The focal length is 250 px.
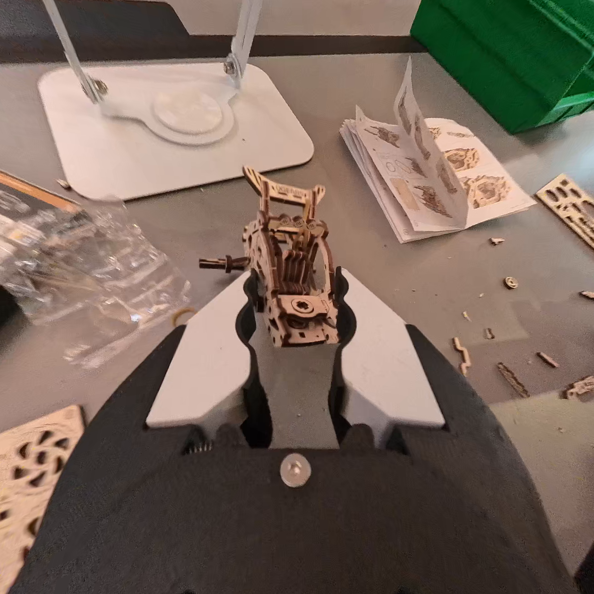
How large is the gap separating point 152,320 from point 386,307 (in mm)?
156

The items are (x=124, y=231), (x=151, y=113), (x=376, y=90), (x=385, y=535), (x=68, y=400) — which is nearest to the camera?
(x=385, y=535)

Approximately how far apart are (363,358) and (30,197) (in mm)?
230

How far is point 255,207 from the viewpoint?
23.1 cm

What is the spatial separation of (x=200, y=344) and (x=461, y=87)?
568 millimetres

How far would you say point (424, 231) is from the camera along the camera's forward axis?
0.847ft

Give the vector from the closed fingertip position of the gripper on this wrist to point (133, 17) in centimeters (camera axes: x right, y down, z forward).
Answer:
(-19.5, -31.8, 14.6)

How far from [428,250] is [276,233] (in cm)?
18.4

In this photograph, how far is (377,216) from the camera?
259 mm

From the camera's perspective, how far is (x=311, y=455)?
5.1cm

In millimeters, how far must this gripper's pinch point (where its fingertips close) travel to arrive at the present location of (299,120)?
235

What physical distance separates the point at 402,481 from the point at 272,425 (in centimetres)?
13.3

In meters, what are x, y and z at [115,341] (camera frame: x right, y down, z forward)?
(-0.119, 0.029, 0.164)

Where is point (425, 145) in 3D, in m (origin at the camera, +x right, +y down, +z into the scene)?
(0.129, -0.152, 0.249)

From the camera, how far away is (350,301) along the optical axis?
0.105 metres

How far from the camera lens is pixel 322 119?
30.0 cm

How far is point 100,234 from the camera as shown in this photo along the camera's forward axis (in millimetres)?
168

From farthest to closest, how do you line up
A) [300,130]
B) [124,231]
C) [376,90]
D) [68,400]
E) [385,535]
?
[376,90] → [300,130] → [124,231] → [68,400] → [385,535]

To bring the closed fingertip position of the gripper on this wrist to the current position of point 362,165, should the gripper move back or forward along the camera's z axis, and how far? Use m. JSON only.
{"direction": "forward", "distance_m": 0.127}

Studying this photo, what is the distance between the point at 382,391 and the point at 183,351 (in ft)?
0.204

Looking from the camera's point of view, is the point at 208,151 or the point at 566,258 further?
the point at 566,258

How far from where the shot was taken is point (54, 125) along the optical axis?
0.213 m

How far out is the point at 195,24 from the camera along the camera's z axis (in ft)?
1.045

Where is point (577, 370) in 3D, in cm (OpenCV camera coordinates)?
(26.6, 7.0, 23.7)

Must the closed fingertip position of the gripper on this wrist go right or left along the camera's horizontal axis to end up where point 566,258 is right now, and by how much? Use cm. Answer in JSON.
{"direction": "right", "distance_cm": 32.1}

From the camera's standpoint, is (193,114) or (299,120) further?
(299,120)

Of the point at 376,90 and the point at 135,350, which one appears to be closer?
the point at 135,350
